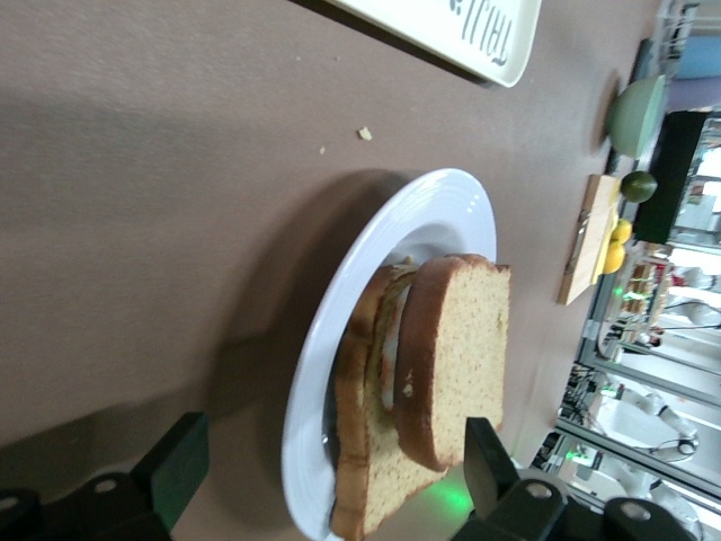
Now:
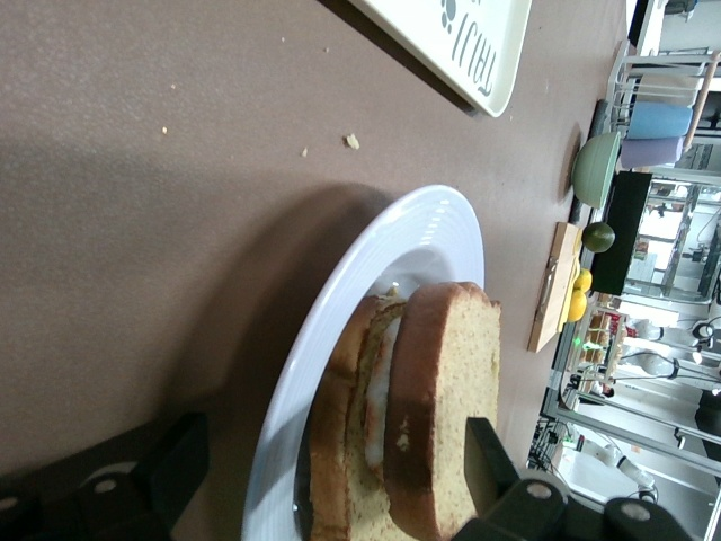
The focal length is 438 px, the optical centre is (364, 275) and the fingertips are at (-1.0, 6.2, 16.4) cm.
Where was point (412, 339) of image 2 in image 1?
[417, 307]
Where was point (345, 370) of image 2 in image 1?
[363, 330]
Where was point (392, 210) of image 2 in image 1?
[398, 199]
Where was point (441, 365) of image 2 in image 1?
[440, 329]
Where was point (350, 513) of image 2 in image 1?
[370, 445]
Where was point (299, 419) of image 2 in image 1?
[324, 371]
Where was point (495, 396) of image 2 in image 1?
[501, 350]
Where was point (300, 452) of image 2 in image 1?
[326, 398]
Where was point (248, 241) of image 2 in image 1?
[278, 229]
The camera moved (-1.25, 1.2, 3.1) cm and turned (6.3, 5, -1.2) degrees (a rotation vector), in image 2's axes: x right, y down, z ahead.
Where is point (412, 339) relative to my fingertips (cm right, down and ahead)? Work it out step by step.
Same point in image 1: (417, 307)
Lens distortion: small
With the camera's turn undone = (417, 307) rotated by (-6.3, -5, 1.2) degrees = (378, 356)
Disparity in x = 378 − 412 = -34 px
Pixels from centre = 378 − 364 = 14 px
Depth = (focal length × move right − pixels from centre × move ahead) / disparity = (438 × (-1.25) − 14 × 3.1) / (-34) = (-547.5 − 43.4) / (-34) = -590.9 / (-34) = 17.4 cm
Right of the camera = (x − centre x) × depth / focal length = (412 − 364) × 17.4 / 438 = 1.9 cm
Down from the camera = (y − centre y) × depth / focal length = (339 − 275) × 17.4 / 438 = 2.5 cm
From the fingertips = (right, down, depth) − fingertips = (1.9, 2.5, 17.4) − (-1.0, 6.2, 16.4) = (2.9, -3.7, 1.0) cm
Would the fingertips close on that exact spot? no
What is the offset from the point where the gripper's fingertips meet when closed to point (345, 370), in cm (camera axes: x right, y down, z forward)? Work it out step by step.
Same point in image 1: (363, 330)
Lens distortion: small
With the camera's turn undone = (363, 330) rotated by (-6.3, -5, 1.2) degrees = (323, 380)
Disparity in x = 323 − 345 = -22 px
Pixels from centre = 323 − 364 = -41 px
Depth = (focal length × move right − pixels from centre × move ahead) / disparity = (438 × (-1.25) − (-41) × 3.1) / (-22) = (-547.5 − (-127.1)) / (-22) = -420.4 / (-22) = 19.1 cm
Right of the camera = (x − centre x) × depth / focal length = (345 − 364) × 19.1 / 438 = -0.8 cm
Down from the camera = (y − centre y) × depth / focal length = (370 − 275) × 19.1 / 438 = 4.1 cm
From the fingertips = (right, down, depth) − fingertips = (-0.8, 4.1, 19.1) − (-1.0, 6.2, 16.4) = (0.2, -2.1, 2.7) cm
Would the fingertips close on that exact spot? no
